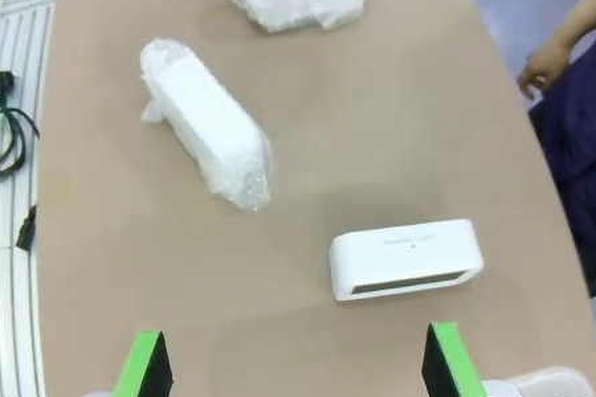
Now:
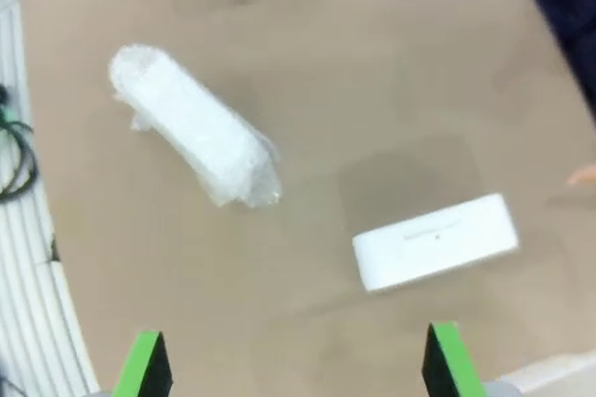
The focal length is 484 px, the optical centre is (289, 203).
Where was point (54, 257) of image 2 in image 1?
[21, 241]
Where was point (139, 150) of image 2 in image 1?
[141, 141]
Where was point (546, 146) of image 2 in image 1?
[513, 200]
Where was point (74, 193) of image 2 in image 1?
[68, 168]
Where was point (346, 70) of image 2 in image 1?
[344, 109]
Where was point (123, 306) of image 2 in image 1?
[90, 282]
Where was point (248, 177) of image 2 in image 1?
[245, 174]
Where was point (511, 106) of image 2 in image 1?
[485, 163]
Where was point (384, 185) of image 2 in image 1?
[364, 211]
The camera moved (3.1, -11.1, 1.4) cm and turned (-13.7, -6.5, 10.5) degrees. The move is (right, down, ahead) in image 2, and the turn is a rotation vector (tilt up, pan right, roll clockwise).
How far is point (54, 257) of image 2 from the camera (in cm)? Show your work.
Match in image 1: (21, 241)
Lens distortion: too large to triangulate
Depth ≈ 62.8 cm
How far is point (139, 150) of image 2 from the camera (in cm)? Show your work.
Match in image 1: (141, 141)
Lens distortion: small
Corrected for the turn = (141, 141) rotated by (13.7, 6.5, -10.5) degrees = (173, 46)
Disparity in y = 46 - 150 = -104 px
Pixels from centre = 46 - 203 = -157 px
Depth = (focal length * move down - pixels from centre * move ahead) / disparity = (484 * (-11.1) - (-157) * 1.4) / (-104) = (-5372.4 - (-219.8)) / (-104) = -5152.6 / (-104) = 49.5 cm
